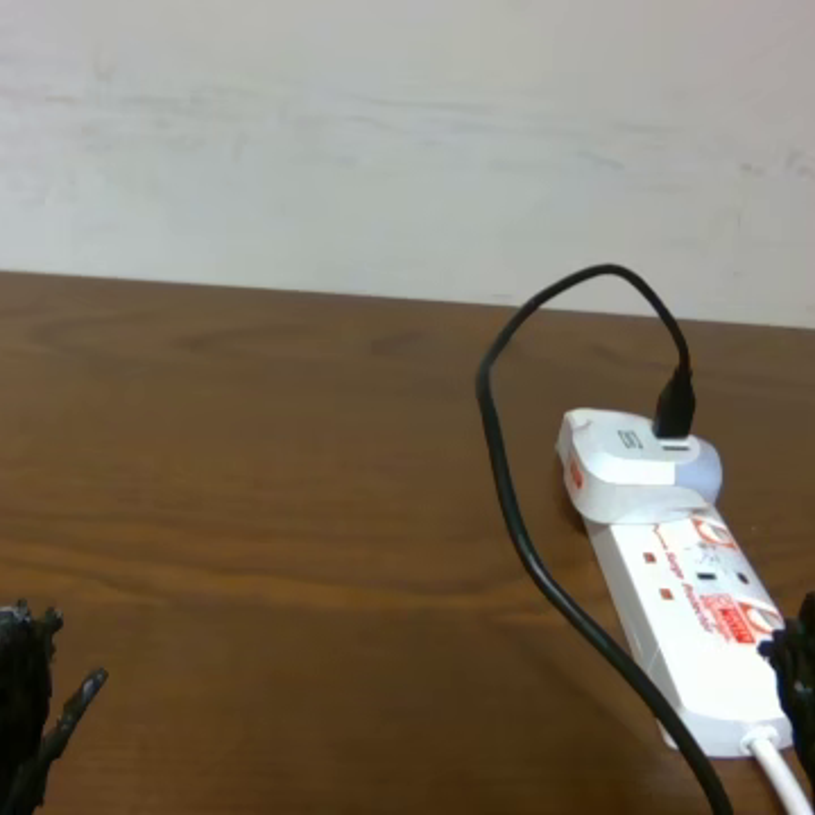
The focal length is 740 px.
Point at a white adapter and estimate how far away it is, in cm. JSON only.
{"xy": [696, 610], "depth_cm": 30.7}
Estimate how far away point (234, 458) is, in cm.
40.9
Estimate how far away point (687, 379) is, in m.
0.358
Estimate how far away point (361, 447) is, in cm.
42.4
